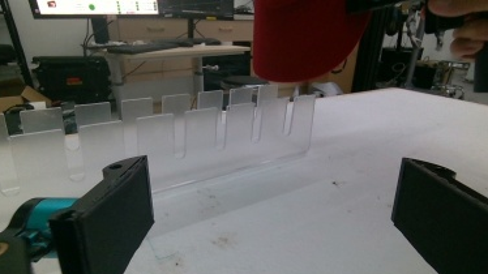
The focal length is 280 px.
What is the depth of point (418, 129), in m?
0.411
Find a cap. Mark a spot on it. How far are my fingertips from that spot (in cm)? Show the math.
Where the fingertips would meet: at (268, 175), depth ≈ 11.4 cm
Cap: at (308, 34), depth ≈ 26.4 cm
Ahead = object depth − fingertip depth = 26.4 − 11.4 = 15.0 cm
Right of the fingertips ≈ 5.1 cm
Down from the fingertips ≈ -12.2 cm
Total distance = √(ahead² + right² + down²) = √(15.0² + 5.1² + (-12.2)²) = 20.0 cm
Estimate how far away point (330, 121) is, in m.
0.432
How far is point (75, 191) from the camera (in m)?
0.209
